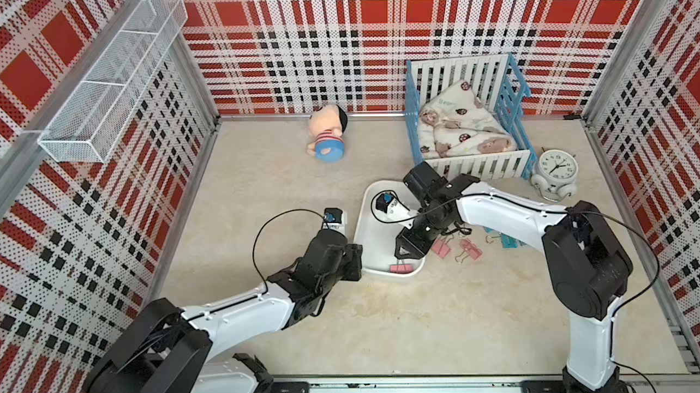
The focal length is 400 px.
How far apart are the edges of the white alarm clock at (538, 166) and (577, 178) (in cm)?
10.0
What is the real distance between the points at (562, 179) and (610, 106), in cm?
32.0
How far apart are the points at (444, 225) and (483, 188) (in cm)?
14.6
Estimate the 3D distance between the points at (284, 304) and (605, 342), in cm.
47.0
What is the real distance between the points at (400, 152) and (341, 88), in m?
0.277
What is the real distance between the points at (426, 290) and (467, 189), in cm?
33.4
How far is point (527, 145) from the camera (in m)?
1.047
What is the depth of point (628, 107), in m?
1.104
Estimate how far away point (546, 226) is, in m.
0.534
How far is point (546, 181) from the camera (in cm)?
102.4
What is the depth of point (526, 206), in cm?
58.3
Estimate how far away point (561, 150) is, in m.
1.078
